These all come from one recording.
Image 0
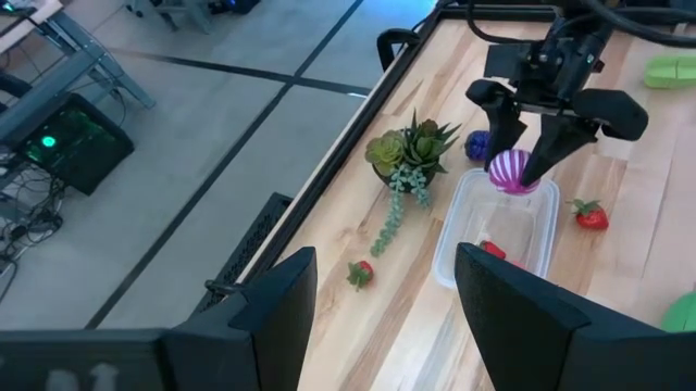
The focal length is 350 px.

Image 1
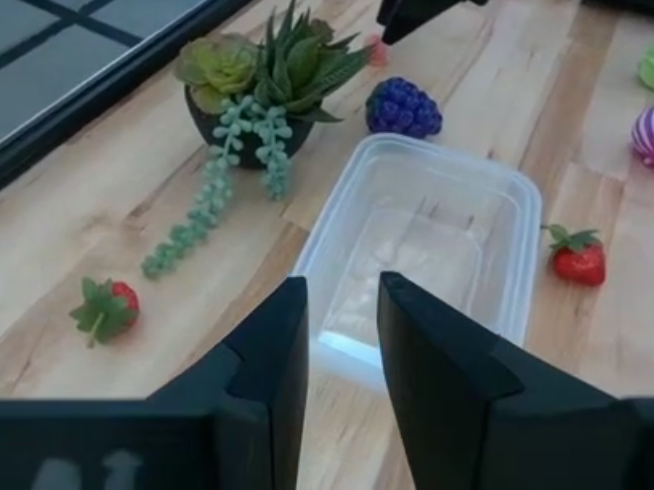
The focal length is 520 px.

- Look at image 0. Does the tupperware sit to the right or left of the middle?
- Right.
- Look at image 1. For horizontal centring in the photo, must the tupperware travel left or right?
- Left.
